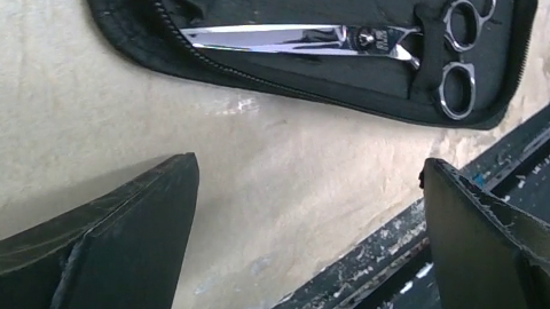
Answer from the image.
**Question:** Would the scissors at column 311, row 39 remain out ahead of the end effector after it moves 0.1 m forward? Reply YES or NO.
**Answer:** NO

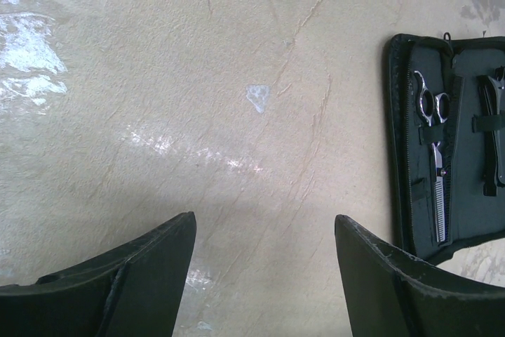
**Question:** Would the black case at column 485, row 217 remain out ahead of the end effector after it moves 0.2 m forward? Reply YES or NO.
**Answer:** NO

